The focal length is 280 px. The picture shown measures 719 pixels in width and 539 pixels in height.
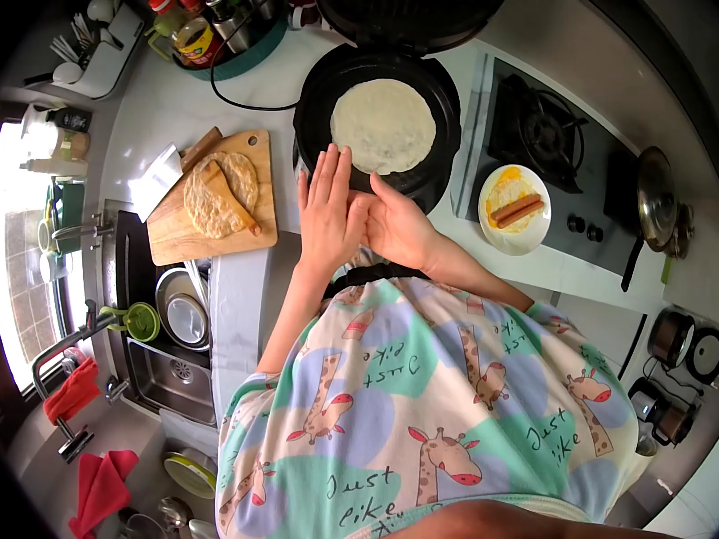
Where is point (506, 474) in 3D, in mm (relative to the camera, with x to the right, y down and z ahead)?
(94, 138, 126)

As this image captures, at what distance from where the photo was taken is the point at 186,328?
70.8 cm

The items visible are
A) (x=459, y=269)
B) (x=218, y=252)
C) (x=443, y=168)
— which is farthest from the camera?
(x=218, y=252)

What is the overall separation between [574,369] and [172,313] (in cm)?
92.4

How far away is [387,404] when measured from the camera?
0.197m

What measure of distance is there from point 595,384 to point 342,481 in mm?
221

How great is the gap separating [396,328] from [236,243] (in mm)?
422

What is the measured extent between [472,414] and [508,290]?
0.235 metres

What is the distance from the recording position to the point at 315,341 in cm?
26.9

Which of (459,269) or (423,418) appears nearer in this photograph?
(423,418)

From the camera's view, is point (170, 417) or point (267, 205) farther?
point (170, 417)

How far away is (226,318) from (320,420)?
0.493m

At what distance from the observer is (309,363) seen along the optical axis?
247mm

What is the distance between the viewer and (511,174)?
1.726ft

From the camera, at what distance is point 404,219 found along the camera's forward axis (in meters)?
0.316

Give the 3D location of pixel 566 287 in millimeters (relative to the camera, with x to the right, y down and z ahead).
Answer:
(579, 53, 618)

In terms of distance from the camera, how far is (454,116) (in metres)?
0.459

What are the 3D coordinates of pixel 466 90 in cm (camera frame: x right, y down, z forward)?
(24.0, -41.9, 51.1)

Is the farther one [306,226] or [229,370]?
[229,370]

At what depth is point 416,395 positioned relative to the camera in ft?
0.643

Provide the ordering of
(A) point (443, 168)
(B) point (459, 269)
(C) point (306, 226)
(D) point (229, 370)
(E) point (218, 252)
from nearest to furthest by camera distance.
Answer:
(B) point (459, 269)
(C) point (306, 226)
(A) point (443, 168)
(E) point (218, 252)
(D) point (229, 370)

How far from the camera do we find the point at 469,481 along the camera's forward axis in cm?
13.0

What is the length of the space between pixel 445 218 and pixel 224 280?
51.4 centimetres
